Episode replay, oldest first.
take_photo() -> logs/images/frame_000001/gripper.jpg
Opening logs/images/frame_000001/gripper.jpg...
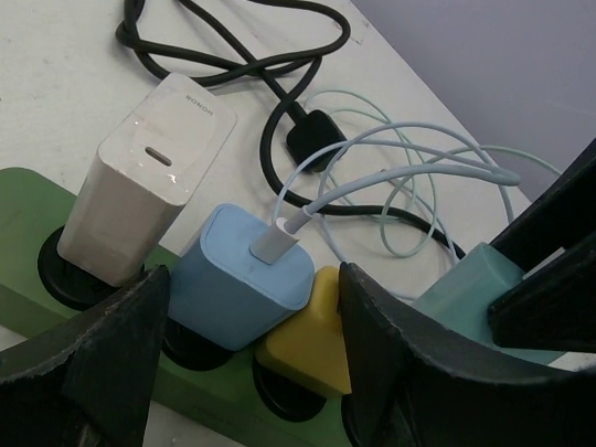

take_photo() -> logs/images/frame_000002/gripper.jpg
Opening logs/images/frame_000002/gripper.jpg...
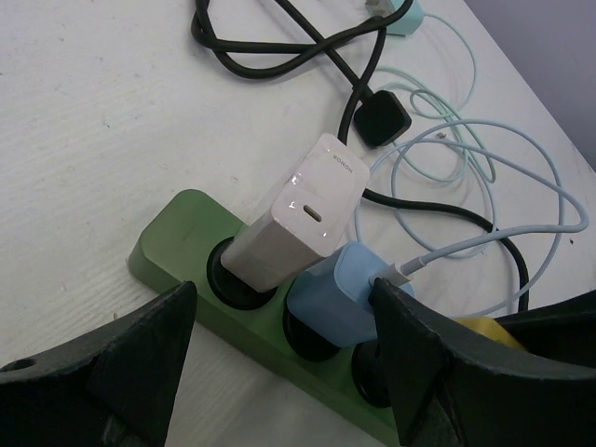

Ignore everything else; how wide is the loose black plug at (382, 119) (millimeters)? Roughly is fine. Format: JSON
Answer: {"estimate_mm": 38}
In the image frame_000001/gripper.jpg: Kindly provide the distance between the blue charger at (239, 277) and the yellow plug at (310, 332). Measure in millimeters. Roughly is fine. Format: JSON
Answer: {"estimate_mm": 32}
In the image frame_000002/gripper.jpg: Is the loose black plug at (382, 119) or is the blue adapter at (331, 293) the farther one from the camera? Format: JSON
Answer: {"estimate": "loose black plug"}
